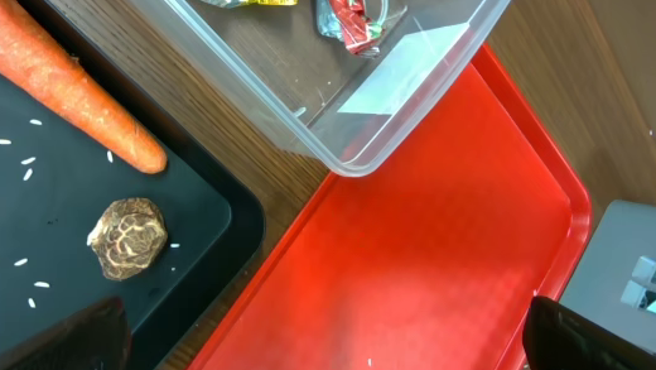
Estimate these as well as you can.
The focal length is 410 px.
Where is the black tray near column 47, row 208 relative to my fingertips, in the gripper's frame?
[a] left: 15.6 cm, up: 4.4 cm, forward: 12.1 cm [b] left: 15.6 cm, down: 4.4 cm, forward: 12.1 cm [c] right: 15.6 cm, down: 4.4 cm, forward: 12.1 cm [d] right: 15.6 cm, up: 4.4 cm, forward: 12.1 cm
[b]
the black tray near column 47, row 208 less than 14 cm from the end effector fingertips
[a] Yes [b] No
[b]
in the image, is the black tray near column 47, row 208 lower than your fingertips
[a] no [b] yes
[a]
